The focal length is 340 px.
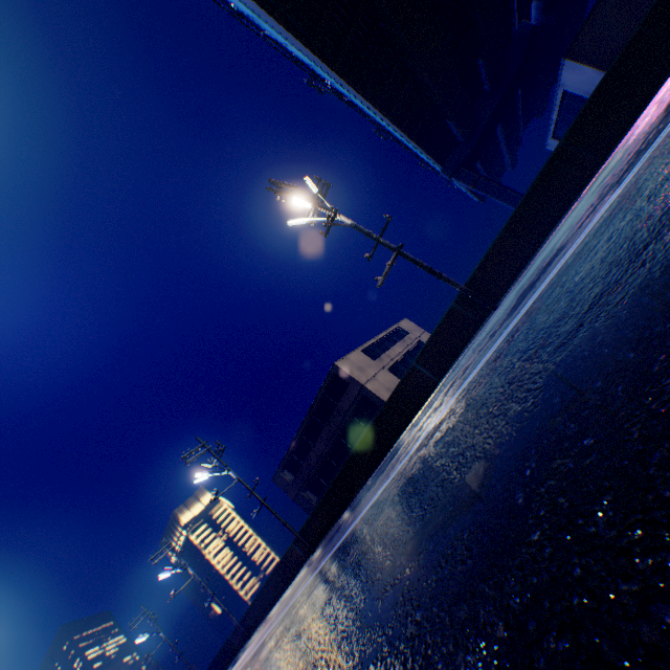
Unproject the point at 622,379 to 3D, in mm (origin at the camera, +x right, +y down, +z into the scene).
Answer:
(910, 141, 1061)

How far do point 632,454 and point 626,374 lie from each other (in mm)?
373

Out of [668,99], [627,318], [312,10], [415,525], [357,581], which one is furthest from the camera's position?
[312,10]

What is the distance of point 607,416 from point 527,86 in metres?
78.6

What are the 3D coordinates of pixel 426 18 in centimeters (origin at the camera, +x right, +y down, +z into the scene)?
(546, -1889, 1998)

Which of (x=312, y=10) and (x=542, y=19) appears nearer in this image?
(x=312, y=10)

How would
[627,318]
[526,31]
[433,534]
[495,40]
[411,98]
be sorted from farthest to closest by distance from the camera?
[526,31] → [495,40] → [411,98] → [433,534] → [627,318]

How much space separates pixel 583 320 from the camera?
1.81m

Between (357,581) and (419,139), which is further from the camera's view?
(419,139)

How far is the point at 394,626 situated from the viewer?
4.71ft

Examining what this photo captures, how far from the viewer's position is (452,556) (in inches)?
53.4

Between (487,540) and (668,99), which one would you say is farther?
(668,99)

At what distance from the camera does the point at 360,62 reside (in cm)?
1972

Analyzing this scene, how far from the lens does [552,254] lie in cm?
584

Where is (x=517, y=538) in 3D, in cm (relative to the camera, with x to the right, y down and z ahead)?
(55, 61, 101)

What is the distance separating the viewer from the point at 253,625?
947 inches

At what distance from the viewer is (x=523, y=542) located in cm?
97

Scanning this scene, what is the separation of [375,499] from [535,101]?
90.0 metres

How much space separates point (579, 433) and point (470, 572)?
59 centimetres

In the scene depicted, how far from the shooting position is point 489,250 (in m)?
11.2

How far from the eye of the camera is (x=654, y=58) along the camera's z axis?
8453 millimetres

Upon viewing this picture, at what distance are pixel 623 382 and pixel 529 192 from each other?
11545 mm

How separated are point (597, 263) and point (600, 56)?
22.1m
